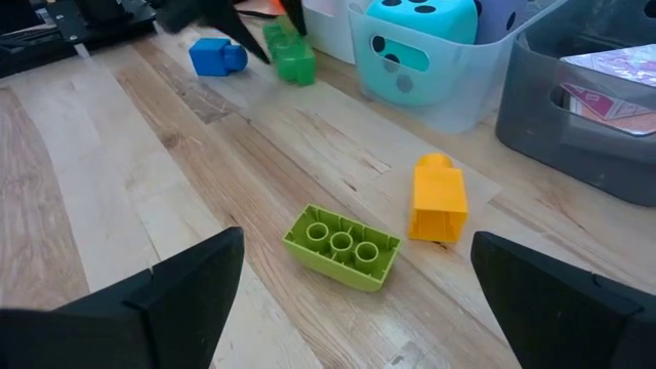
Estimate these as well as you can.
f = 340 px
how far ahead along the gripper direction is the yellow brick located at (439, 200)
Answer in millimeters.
89 mm
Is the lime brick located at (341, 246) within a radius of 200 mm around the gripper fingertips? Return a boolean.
true
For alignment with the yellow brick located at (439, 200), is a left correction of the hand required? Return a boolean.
false
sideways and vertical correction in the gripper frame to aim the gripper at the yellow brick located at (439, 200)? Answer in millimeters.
right by 55 mm; down by 22 mm
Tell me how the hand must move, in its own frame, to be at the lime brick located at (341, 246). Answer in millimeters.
left by 3 mm; down by 48 mm; forward by 80 mm
